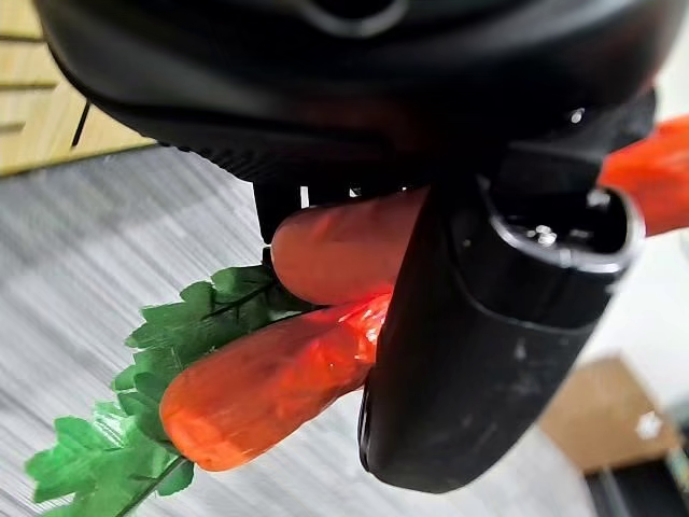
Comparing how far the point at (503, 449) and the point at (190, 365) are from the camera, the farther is the point at (190, 365).
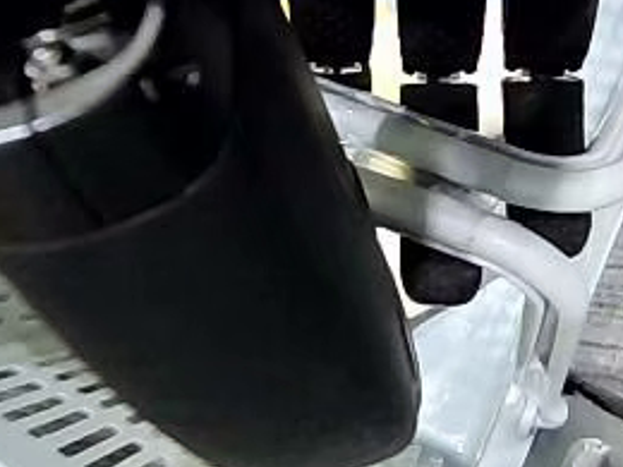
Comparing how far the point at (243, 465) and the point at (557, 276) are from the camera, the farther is the point at (557, 276).
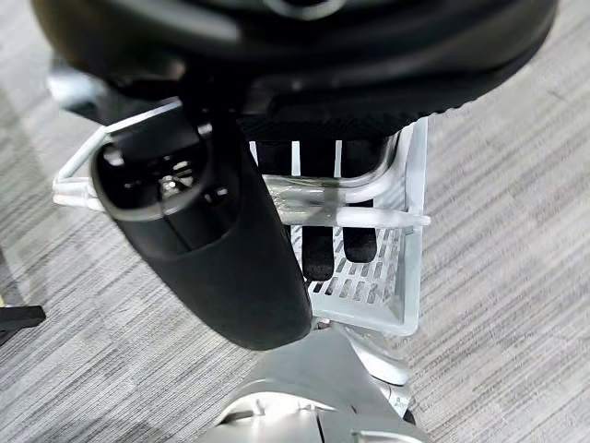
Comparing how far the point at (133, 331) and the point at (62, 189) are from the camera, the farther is the point at (133, 331).
